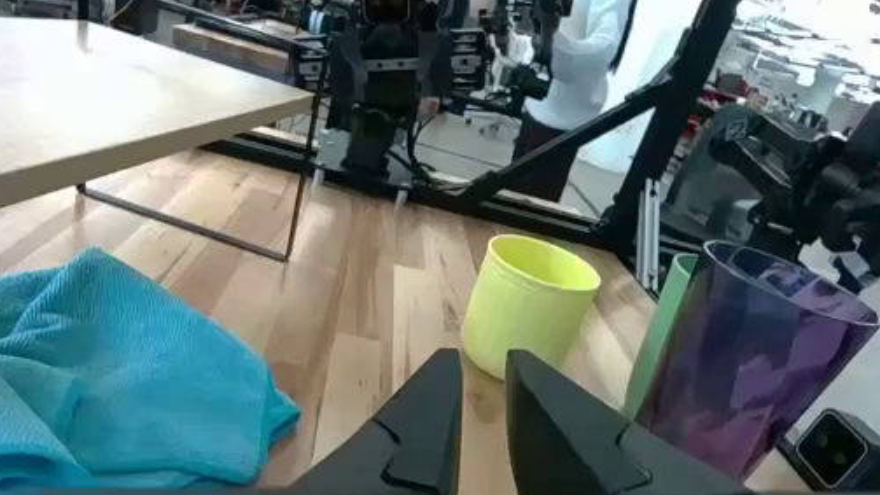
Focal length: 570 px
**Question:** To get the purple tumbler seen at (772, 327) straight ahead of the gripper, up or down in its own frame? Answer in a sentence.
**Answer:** In the end effector's frame, pointing straight at the purple tumbler seen at (772, 327) requires the gripper to move down.

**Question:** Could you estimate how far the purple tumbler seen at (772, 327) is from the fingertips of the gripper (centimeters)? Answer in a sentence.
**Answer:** Right now, the purple tumbler seen at (772, 327) is 23.0 centimeters from the gripper tips.

